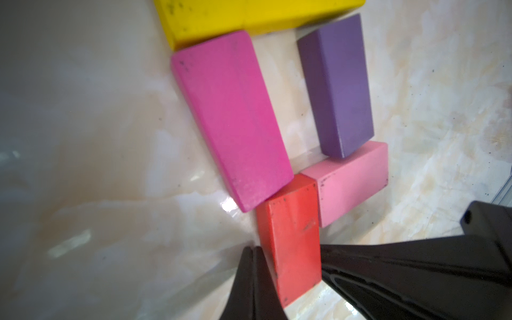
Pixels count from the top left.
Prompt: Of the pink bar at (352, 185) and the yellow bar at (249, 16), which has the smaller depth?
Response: the yellow bar

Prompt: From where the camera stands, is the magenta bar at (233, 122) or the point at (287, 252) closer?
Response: the magenta bar at (233, 122)

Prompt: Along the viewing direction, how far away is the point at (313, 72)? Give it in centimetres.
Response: about 8.7 cm

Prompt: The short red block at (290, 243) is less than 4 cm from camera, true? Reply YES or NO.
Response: NO

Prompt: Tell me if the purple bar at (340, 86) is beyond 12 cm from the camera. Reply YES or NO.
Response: NO

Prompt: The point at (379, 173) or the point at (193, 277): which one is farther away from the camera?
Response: the point at (379, 173)

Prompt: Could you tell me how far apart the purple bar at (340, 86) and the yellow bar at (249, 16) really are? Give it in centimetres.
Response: about 5.1 cm

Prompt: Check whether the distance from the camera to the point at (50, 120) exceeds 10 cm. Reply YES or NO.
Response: NO

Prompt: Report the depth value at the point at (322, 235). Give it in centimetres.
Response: about 12.1 cm

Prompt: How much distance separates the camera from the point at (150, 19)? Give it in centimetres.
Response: about 6.1 cm

